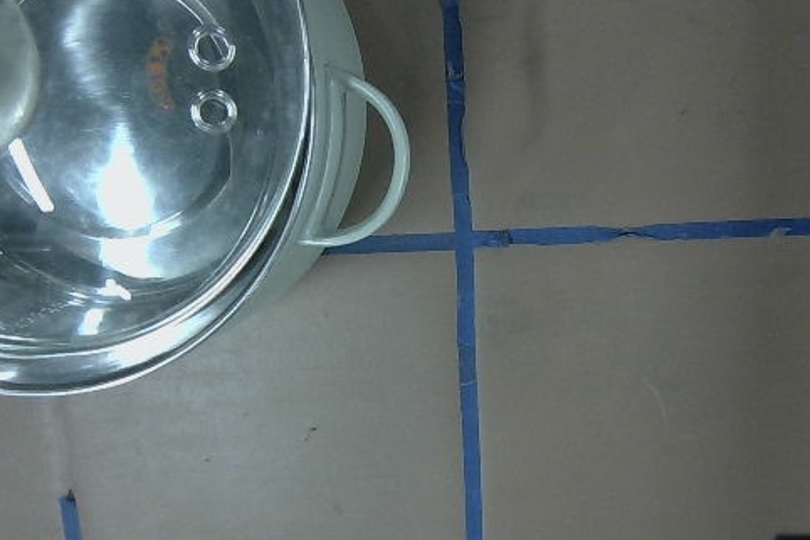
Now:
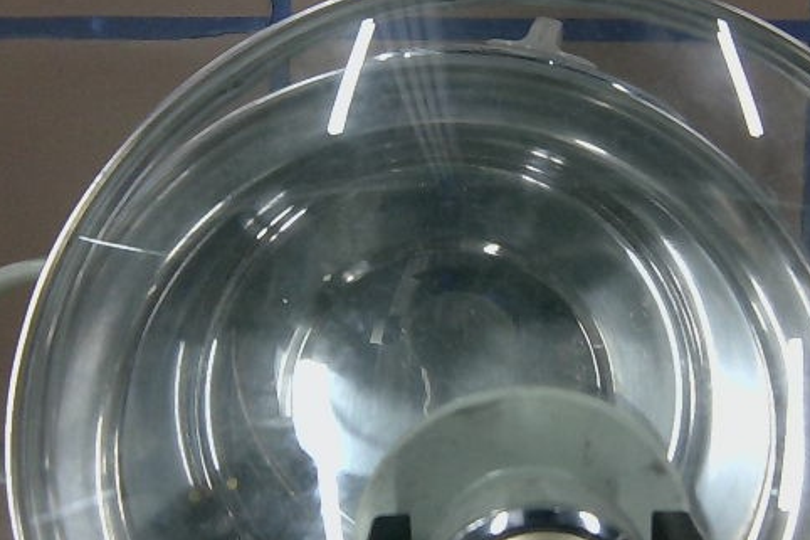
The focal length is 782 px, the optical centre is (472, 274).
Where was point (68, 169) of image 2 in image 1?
out of view
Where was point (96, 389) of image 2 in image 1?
out of view
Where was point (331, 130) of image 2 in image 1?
out of view
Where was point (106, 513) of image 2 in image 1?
out of view
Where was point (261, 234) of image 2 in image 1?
out of view
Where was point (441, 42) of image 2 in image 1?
out of view
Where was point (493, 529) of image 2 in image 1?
out of view
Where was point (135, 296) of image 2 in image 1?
out of view
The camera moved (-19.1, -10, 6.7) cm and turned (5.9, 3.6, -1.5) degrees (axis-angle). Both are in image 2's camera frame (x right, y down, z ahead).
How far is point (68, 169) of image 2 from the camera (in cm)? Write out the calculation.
Same point in image 1: out of view, so can't triangulate
Estimated depth ~ 34.2 cm
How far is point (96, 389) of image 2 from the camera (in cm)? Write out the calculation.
Same point in image 1: out of view, so can't triangulate
Estimated depth ~ 19.4 cm
